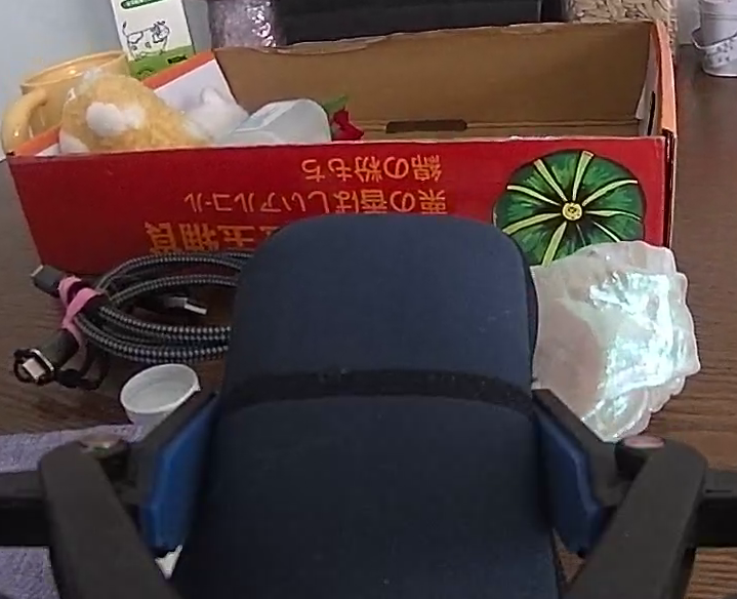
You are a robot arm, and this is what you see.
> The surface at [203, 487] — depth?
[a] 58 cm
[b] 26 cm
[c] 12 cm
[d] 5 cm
[c] 12 cm
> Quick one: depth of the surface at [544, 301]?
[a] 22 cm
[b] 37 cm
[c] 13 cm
[a] 22 cm
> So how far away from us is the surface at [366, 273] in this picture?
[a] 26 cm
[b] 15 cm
[b] 15 cm
